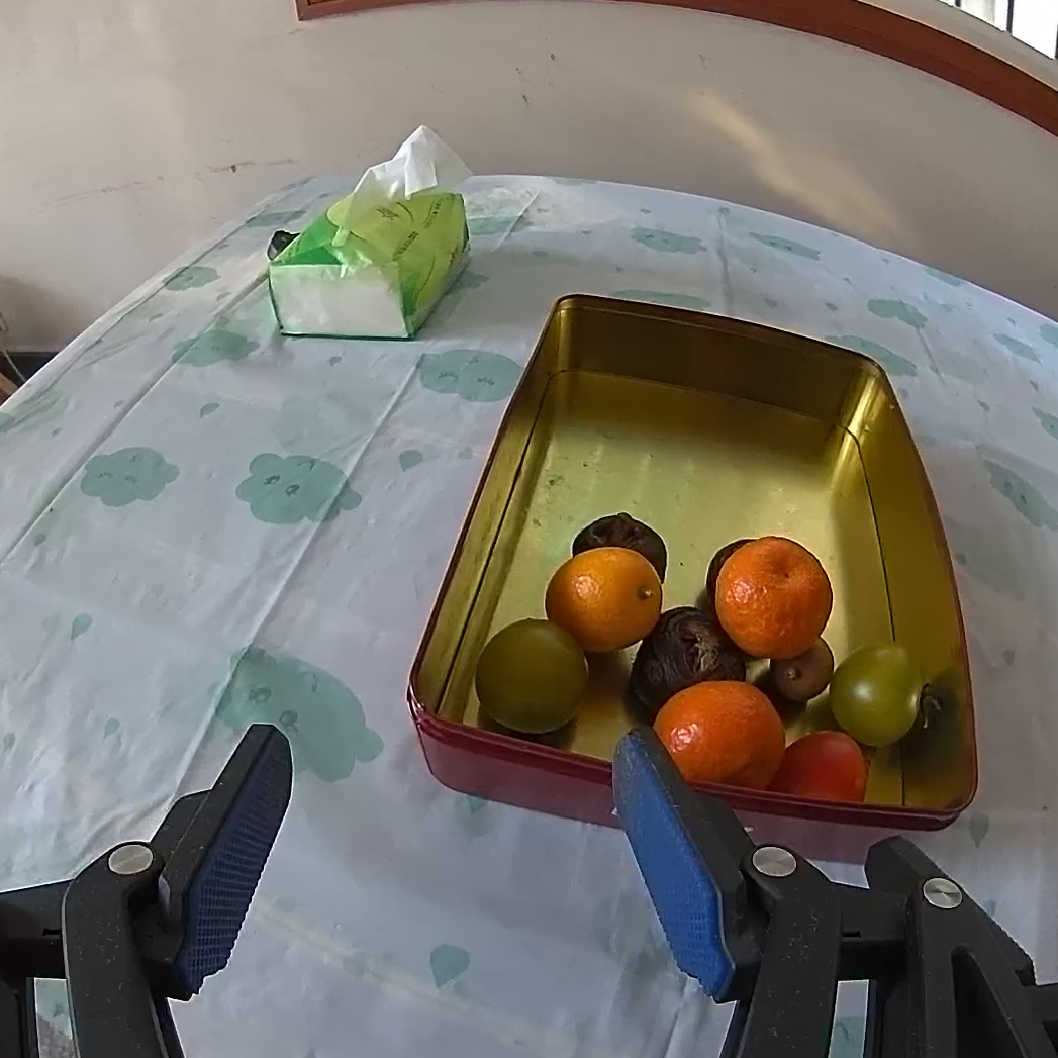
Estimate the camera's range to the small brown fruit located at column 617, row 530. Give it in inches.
It's about 8.9 inches away.
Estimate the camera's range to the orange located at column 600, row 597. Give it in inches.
It's about 7.4 inches away.
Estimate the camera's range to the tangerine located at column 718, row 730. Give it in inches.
It's about 6.2 inches away.
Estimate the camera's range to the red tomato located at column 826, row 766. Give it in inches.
It's about 6.2 inches away.
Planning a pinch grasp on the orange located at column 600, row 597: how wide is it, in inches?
Just about 1.4 inches.
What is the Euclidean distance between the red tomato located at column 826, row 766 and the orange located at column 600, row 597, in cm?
roughly 9.1 centimetres
